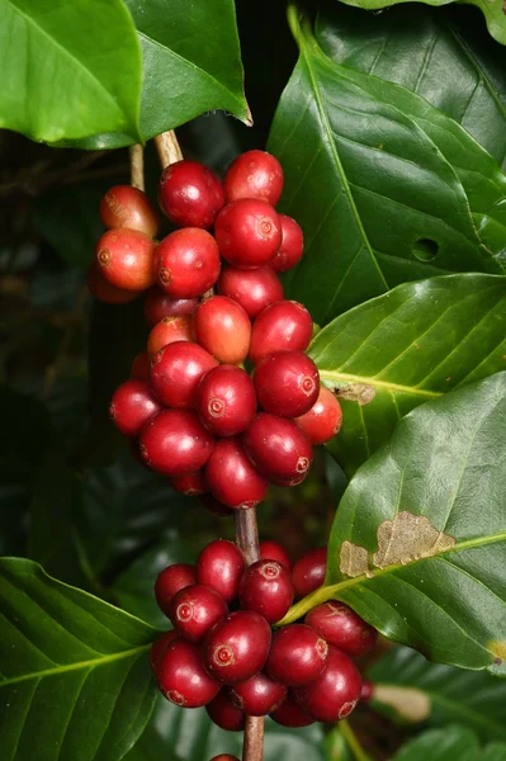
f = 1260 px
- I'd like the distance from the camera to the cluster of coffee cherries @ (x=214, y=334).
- About 0.260 m.
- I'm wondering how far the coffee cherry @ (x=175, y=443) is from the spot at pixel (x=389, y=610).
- About 0.060 m.
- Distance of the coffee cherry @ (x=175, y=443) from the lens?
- About 0.257 m.
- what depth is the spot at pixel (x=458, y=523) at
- About 0.266 m.
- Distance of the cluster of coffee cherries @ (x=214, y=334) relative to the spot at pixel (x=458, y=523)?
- About 0.065 m.
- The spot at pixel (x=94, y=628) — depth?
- About 0.288 m.
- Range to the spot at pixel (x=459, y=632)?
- About 0.266 m.
